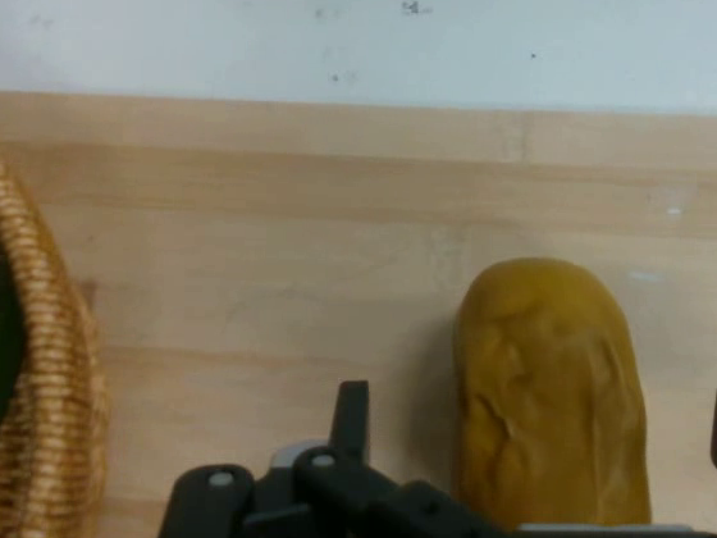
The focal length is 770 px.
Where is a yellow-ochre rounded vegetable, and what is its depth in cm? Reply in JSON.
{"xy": [553, 411], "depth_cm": 19.3}
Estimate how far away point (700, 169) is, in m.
0.265
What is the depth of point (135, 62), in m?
0.298
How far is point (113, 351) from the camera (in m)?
0.261
